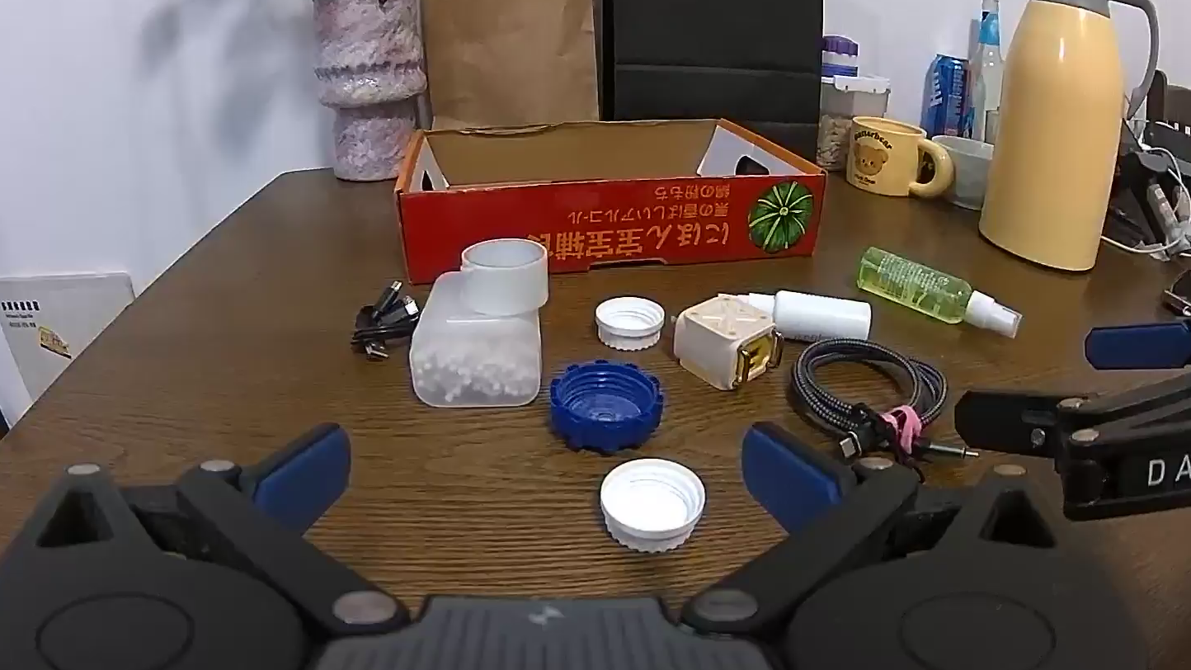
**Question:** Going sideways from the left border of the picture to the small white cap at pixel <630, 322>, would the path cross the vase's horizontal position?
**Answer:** yes

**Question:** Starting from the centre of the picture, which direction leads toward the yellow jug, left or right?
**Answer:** right

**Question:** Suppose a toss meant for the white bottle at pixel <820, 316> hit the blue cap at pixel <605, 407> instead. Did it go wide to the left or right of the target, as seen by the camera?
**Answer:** left

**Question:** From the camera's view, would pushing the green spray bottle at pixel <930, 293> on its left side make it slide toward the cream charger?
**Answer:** no

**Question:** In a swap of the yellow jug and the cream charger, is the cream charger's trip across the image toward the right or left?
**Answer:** right

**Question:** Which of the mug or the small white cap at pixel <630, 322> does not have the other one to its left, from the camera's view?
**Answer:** the small white cap

